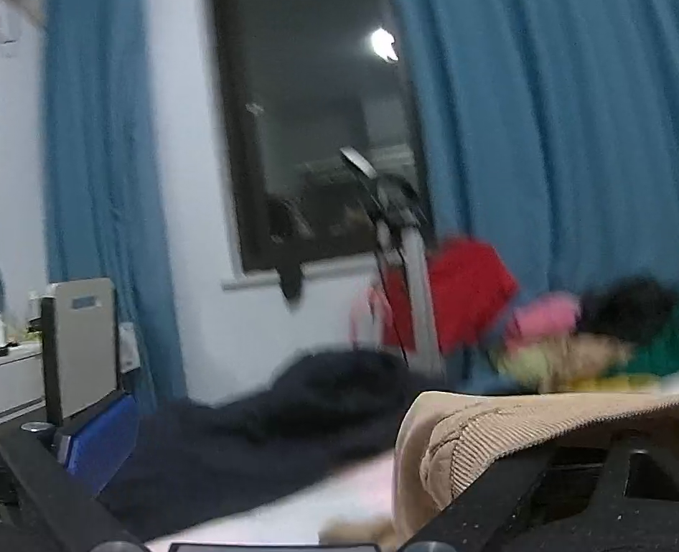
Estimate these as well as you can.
I'd like the distance from the camera to the surface at (38,385). (in meters)
1.22 m
I'd like the distance from the camera to the surface at (374,357). (in meters)
0.69 m
I'd like the distance from the camera to the surface at (245,4). (in meters)
1.99 m
I'd like the distance from the camera to the surface at (661,119). (in meters)
1.56 m
